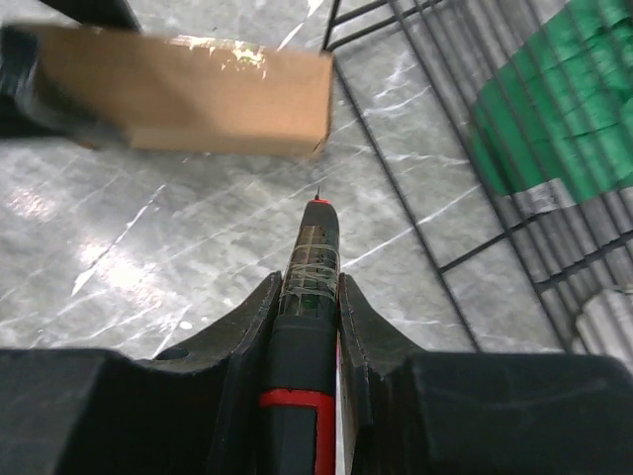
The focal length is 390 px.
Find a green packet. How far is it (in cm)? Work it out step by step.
Pixel: (559, 133)
Edge pixels: (551, 19), (551, 210)
Span in pixels = 210 - 19 = 191 px
Real span ~ 12.0 cm
Distance = focal length * real span / span in pixels = 390 * 12.0 / 191 = 24.5 cm
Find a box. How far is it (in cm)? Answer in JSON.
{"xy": [181, 93], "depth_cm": 22.5}
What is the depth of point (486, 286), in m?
0.350
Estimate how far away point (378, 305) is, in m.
0.336
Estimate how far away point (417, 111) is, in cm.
34.5
